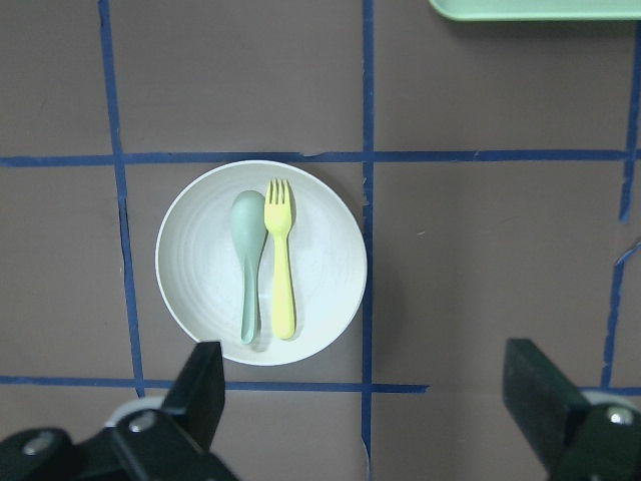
Query: How far forward is the grey-green spoon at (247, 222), measured from the fingertips along where the gripper points? Give it in inches. Just the number.
Result: 11.1
Query: What lateral correction lines the TCP up with the plate at (198, 278)? Give it in inches.
Result: 5.8 left
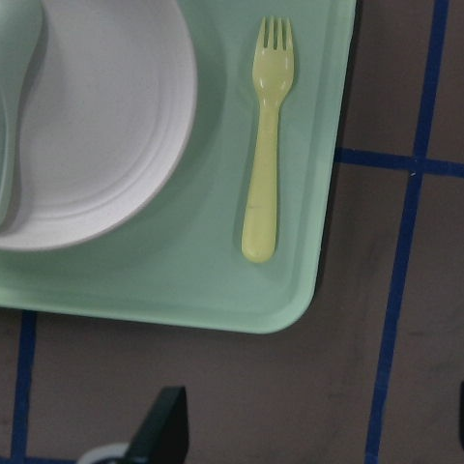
Query: How far forward is the plate at (107, 108), measured from the fingertips along where the gripper points? Give it in inches. Just the number.
Result: 5.2
Query: What lateral correction lines the TCP up with the plate at (107, 108)? Give it in inches.
Result: 4.9 left
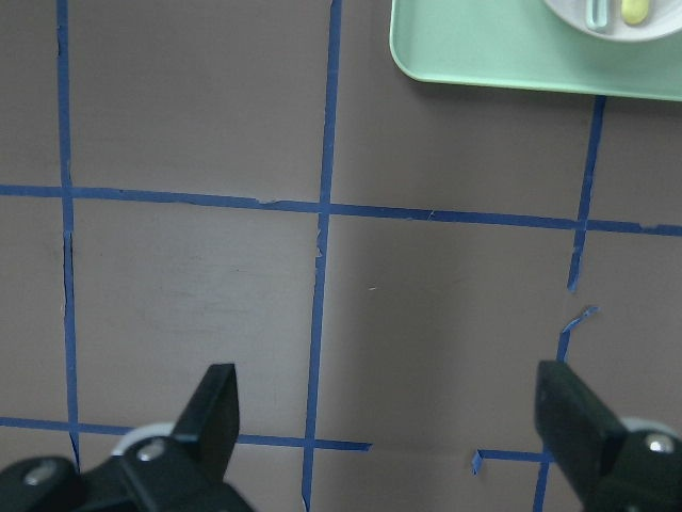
Query: How far forward is the plate at (664, 20), measured from the fingertips along where the gripper points? Give it in inches. Just the number.
Result: 12.1
Query: What lateral correction lines the TCP up with the plate at (664, 20)? Give it in inches.
Result: 9.7 right
